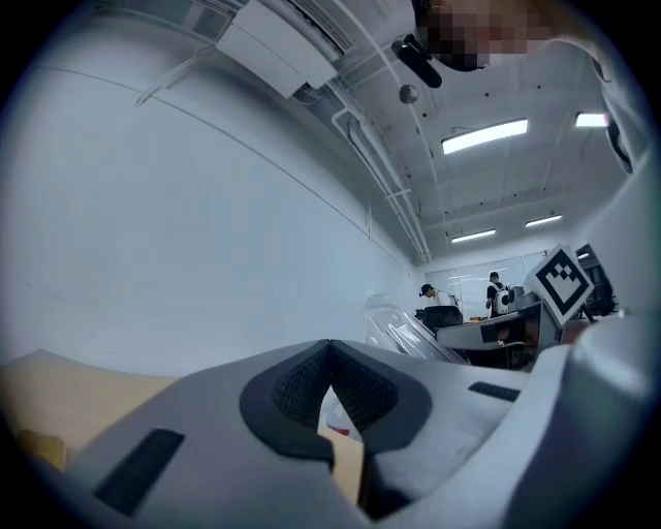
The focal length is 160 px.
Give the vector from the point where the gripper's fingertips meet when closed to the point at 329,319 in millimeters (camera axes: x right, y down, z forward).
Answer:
(-5, 425, 1181)

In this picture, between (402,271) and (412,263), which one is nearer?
(402,271)

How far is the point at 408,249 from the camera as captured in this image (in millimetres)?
4716

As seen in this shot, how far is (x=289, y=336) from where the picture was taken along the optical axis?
37.54 inches

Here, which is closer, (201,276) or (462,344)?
(462,344)

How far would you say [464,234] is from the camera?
407.5 centimetres

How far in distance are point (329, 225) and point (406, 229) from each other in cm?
229.5

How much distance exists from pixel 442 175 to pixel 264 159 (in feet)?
11.387

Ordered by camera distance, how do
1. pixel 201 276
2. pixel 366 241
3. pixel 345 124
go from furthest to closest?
pixel 366 241 > pixel 345 124 > pixel 201 276

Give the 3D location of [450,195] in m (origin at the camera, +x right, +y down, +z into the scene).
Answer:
(2.966, -1.674, 3.080)

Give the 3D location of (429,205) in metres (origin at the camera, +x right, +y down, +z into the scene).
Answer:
(2.605, -1.546, 3.545)

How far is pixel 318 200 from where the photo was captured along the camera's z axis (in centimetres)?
146.7

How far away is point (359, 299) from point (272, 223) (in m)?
1.243

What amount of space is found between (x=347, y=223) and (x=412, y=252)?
422.9 centimetres

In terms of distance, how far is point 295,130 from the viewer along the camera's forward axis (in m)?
1.385

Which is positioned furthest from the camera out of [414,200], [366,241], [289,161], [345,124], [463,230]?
[463,230]

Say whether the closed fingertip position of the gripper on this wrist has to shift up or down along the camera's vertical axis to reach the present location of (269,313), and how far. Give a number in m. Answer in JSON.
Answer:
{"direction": "down", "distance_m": 0.244}

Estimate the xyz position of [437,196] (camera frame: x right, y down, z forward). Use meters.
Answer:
(2.639, -1.649, 3.209)

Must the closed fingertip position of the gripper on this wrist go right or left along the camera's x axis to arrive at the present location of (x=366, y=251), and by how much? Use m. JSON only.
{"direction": "right", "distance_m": 0.491}

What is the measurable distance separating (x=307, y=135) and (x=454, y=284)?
541.6 cm

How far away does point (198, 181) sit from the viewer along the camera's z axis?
2.120ft

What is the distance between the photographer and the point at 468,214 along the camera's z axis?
3.421 meters

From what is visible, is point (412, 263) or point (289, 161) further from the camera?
point (412, 263)

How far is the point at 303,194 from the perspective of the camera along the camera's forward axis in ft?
4.276

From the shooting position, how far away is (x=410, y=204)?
7.679 feet

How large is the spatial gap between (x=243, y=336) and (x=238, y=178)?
951mm

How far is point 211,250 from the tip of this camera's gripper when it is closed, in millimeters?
844
